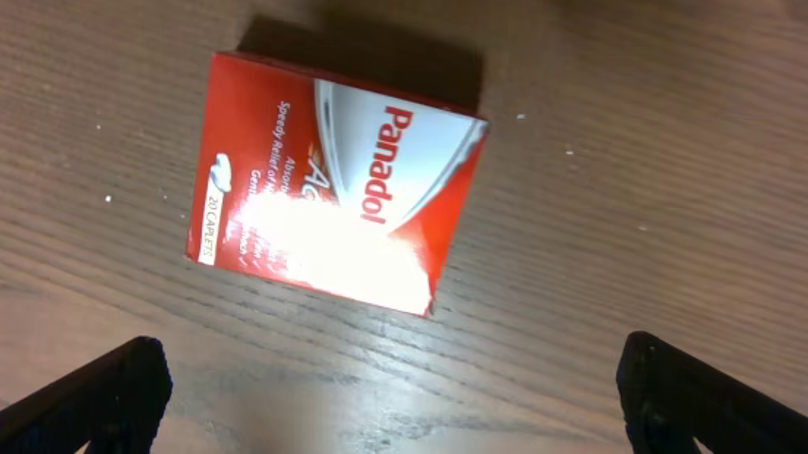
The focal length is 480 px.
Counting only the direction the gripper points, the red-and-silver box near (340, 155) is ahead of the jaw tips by 6.4 cm.
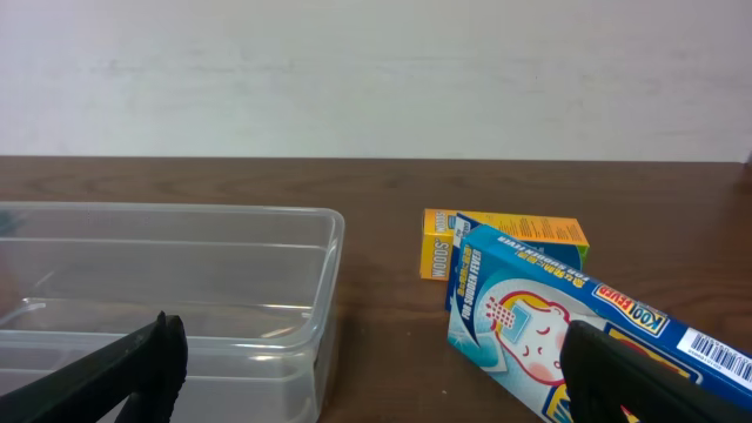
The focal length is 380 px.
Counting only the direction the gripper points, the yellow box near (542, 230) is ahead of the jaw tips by 22.6 cm.
